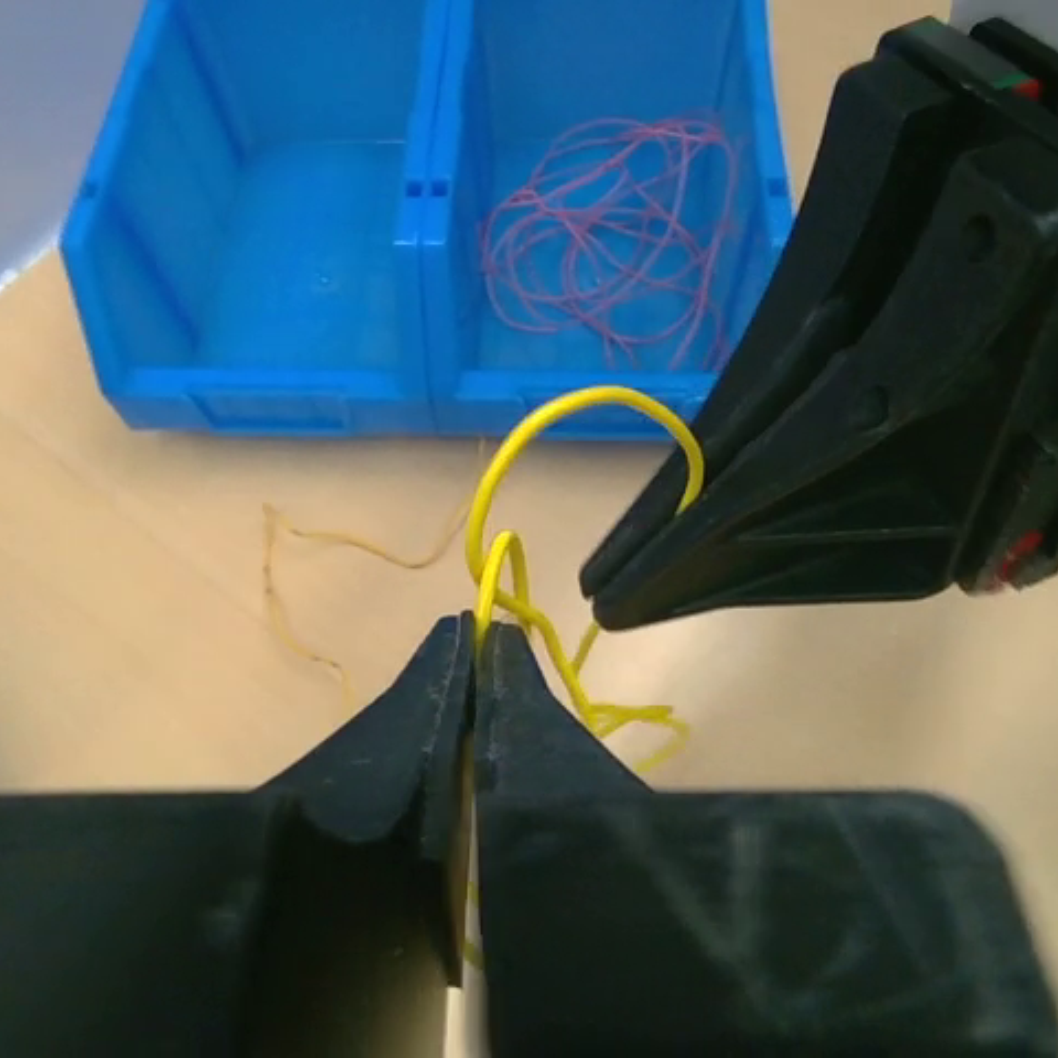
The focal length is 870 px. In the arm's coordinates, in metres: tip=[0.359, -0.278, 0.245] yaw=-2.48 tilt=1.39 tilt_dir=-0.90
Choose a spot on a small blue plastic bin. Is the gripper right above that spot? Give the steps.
Small blue plastic bin: pixel (536, 67)
Spot straight below the gripper: (539, 849)
Offset right in the picture ~ 0.008 m
Offset up in the picture ~ 0.404 m
Picture right, in the arm's axes = (cos(yaw), sin(yaw)) = (cos(-2.48), sin(-2.48)) = (-0.789, -0.614)
Picture up, in the arm's axes = (-sin(yaw), cos(yaw)) = (0.614, -0.789)
Move = offset right * picture right + offset up * picture up = 0.008 * (-0.789, -0.614) + 0.404 * (0.614, -0.789) = (0.242, -0.324) m
Target = tip + move = (0.359, -0.278) + (0.242, -0.324) = (0.601, -0.602) m
Length of the move = sqrt(0.242**2 + (-0.324)**2) = 0.404 m
Lined up (within 0.02 m)? 0.404 >= 0.02, so no
